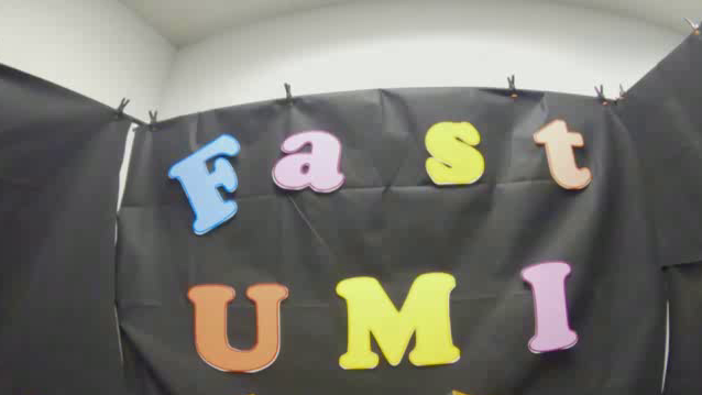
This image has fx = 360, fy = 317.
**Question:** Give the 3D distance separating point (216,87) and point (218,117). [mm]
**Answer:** 845

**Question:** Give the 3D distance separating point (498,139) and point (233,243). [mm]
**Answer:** 974

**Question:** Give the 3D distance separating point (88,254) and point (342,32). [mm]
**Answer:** 1826

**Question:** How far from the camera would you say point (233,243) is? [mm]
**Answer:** 1070

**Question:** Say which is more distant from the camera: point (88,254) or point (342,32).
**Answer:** point (342,32)

